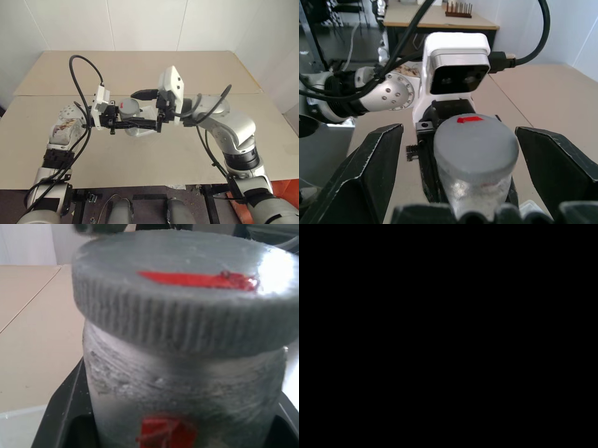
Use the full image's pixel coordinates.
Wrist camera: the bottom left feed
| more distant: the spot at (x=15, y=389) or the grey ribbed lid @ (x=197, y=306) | The spot at (x=15, y=389) |
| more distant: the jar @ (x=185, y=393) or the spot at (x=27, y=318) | The spot at (x=27, y=318) |
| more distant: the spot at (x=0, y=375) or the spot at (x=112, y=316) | The spot at (x=0, y=375) |
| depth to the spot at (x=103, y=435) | 2.4 inches |
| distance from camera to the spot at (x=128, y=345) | 2.2 inches |
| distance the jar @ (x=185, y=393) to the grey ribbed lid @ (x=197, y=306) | 0.8 inches |
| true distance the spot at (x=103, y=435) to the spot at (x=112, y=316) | 1.2 inches |
